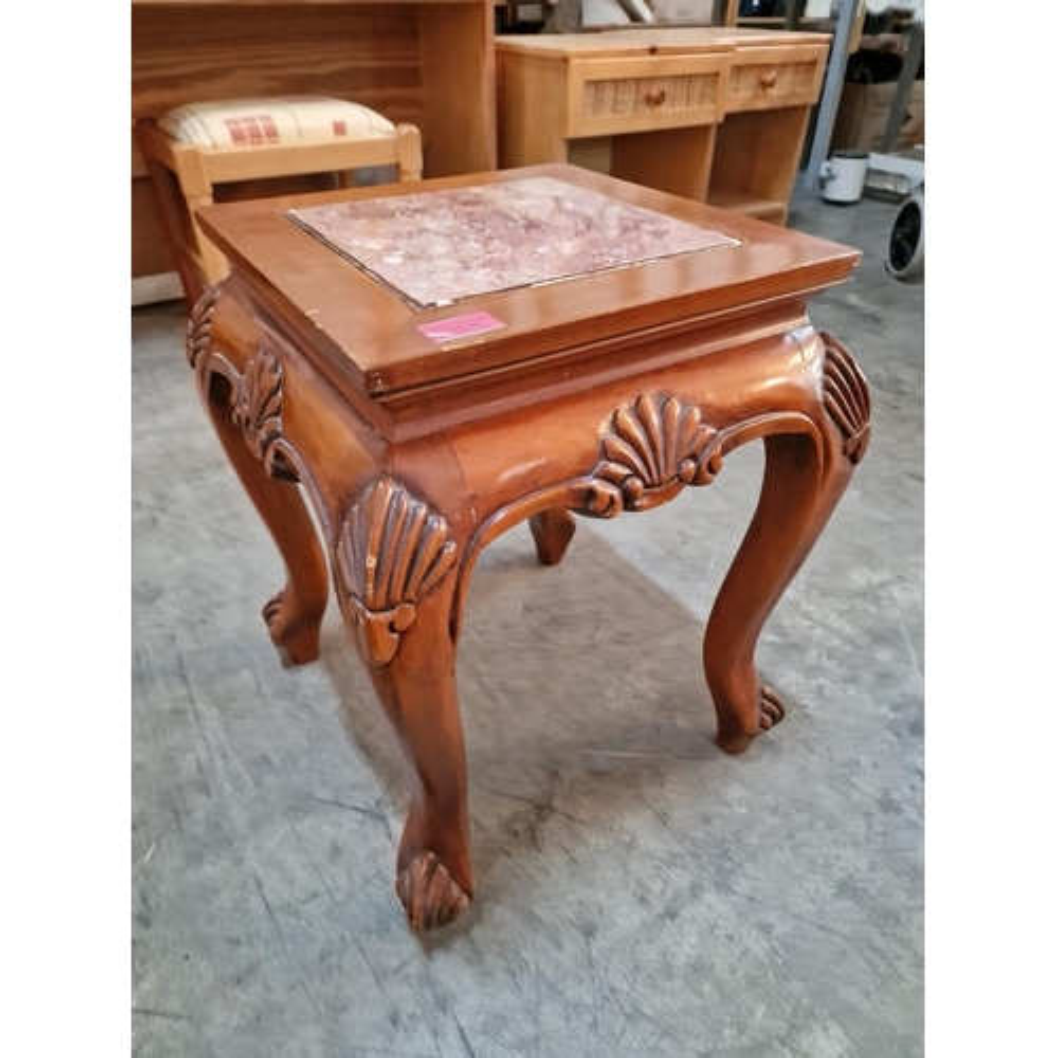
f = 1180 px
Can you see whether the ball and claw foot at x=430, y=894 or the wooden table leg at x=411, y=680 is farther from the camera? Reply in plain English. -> When the ball and claw foot at x=430, y=894 and the wooden table leg at x=411, y=680 are compared by camera distance, the farther is the ball and claw foot.
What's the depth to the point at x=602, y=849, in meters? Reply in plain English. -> Measured from the camera, the point at x=602, y=849 is 0.981 meters away.
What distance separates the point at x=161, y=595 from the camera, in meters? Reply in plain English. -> The depth of the point at x=161, y=595 is 1.261 meters.
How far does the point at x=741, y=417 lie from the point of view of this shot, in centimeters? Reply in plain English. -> Measured from the camera, the point at x=741, y=417 is 82.8 centimeters away.
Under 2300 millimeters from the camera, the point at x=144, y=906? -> yes
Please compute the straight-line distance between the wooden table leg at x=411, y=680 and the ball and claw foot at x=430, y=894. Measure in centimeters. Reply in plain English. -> The distance from the wooden table leg at x=411, y=680 to the ball and claw foot at x=430, y=894 is 22.1 centimeters.
